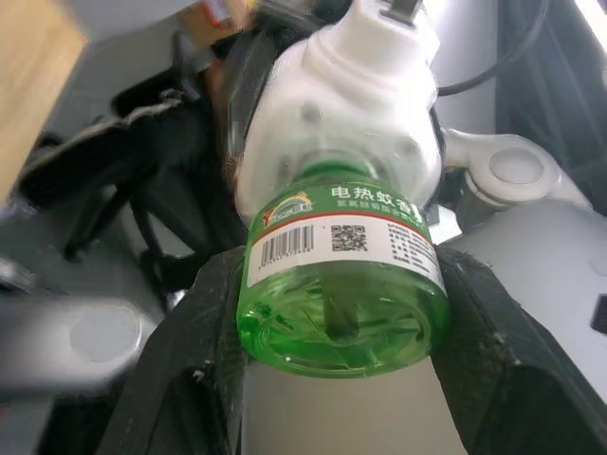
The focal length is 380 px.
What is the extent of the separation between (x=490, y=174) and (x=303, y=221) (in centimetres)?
26.6

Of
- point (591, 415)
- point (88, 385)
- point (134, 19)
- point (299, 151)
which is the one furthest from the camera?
point (134, 19)

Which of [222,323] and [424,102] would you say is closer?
[222,323]

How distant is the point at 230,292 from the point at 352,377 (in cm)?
3.5

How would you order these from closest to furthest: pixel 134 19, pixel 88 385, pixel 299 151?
pixel 299 151 < pixel 88 385 < pixel 134 19

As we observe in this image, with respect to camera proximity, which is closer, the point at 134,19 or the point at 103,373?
the point at 103,373

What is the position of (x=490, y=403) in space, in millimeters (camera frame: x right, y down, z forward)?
(31, 29, 61)

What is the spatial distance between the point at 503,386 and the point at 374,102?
0.205 feet

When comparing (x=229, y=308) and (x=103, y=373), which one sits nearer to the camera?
(x=229, y=308)

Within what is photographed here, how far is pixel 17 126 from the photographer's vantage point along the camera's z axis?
342mm

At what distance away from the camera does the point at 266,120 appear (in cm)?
9.0

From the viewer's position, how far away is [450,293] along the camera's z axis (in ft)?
0.24

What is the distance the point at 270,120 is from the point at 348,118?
0.061ft

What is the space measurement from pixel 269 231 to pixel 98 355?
1.115 feet

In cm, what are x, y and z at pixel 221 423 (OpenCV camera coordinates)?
(-1.4, 3.3, 6.2)

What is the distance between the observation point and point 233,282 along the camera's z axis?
0.239 feet

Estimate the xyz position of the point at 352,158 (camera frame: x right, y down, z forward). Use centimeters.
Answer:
(1.2, -1.6, 9.0)

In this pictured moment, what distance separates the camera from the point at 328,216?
67 millimetres

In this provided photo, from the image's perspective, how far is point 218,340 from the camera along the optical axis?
61mm

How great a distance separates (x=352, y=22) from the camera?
0.08 metres

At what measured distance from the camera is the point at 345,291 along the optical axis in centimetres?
6.4

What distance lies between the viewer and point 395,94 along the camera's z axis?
8.6 centimetres
